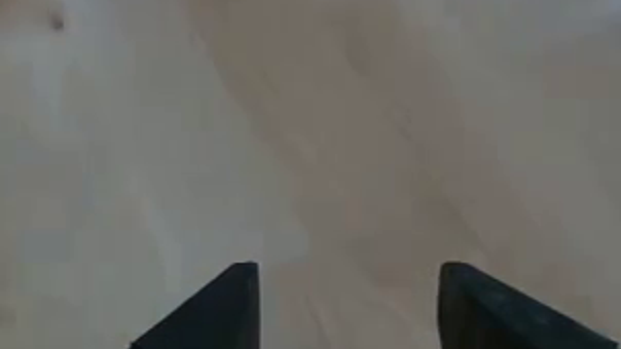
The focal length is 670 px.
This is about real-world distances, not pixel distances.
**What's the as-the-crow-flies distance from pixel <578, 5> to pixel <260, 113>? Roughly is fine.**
13 centimeters

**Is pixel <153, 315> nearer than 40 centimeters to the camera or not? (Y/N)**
Y

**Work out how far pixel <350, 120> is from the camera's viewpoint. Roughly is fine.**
22 centimeters

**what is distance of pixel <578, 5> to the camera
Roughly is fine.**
25 centimeters

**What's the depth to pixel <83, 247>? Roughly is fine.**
20 centimeters

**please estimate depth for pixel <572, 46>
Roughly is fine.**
24 centimeters

